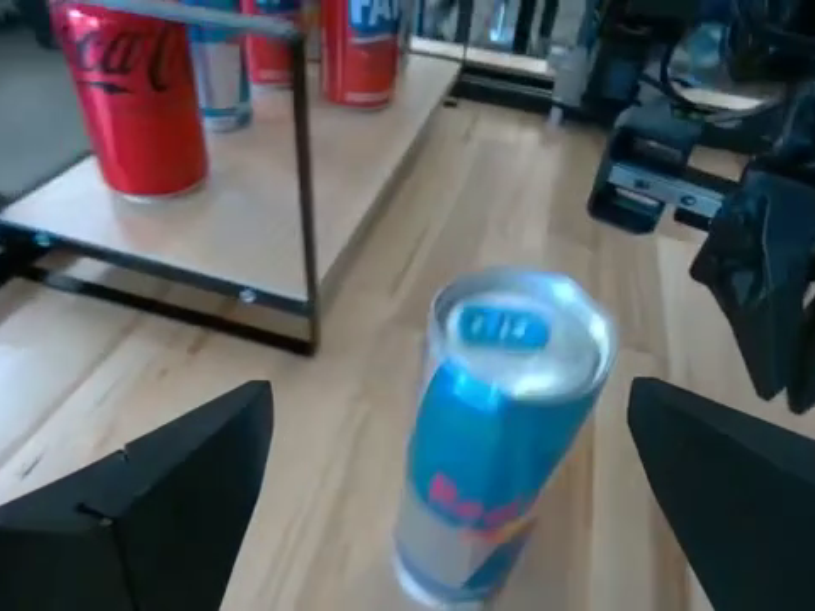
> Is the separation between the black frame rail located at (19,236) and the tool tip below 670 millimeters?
yep
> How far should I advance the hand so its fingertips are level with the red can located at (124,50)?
20.8 centimeters
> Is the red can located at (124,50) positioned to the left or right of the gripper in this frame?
left
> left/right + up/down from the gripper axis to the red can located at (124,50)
15.4 centimeters left, 8.5 centimeters up
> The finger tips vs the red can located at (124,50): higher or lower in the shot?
lower
